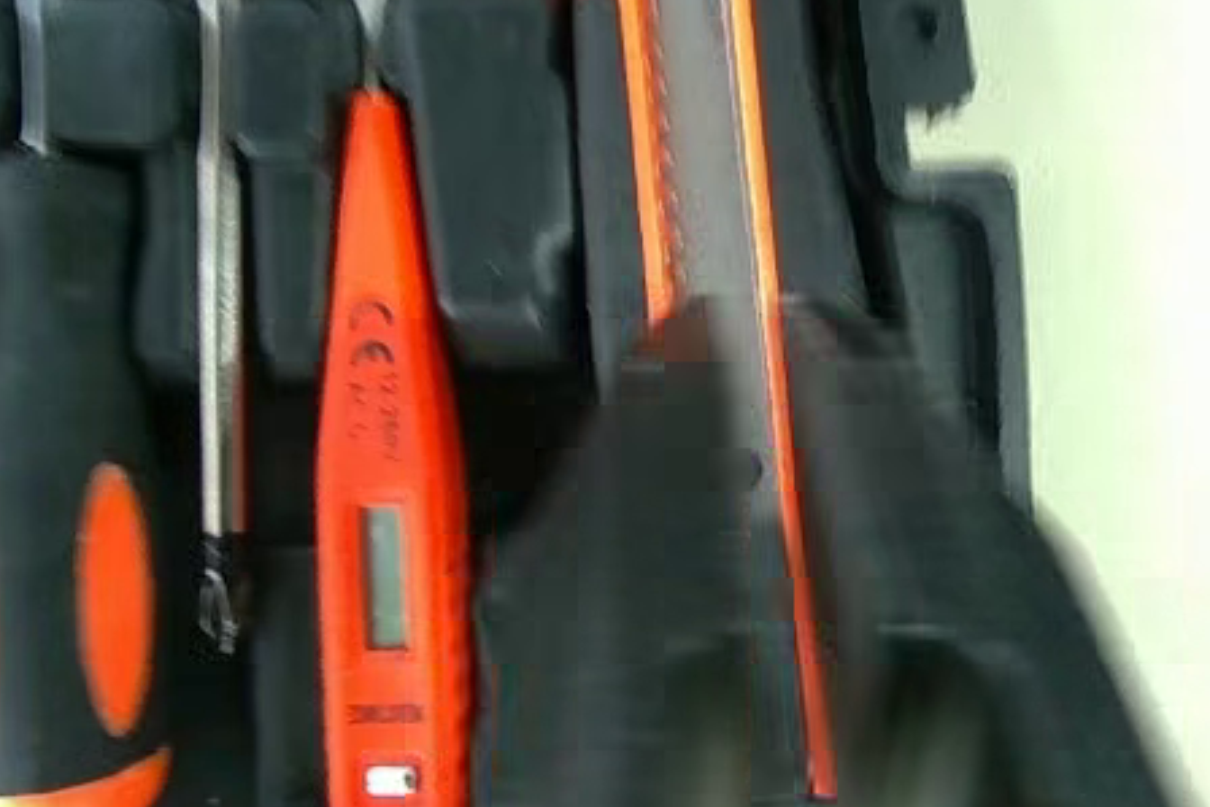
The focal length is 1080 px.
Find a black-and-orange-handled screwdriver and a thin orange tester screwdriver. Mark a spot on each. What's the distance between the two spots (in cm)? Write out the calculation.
Black-and-orange-handled screwdriver: pixel (52, 573), depth ~ 11.8 cm
Thin orange tester screwdriver: pixel (387, 489), depth ~ 12.3 cm
Gap in the image plane ~ 3.7 cm
Depth gap = 12.3 - 11.8 = 0.5 cm
Distance = sqrt(gap in the image plane**2 + depth gap**2) = sqrt(3.7**2 + 0.5**2) = 3.7 cm
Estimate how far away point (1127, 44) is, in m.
0.153
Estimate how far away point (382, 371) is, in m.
0.125
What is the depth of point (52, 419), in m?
0.121
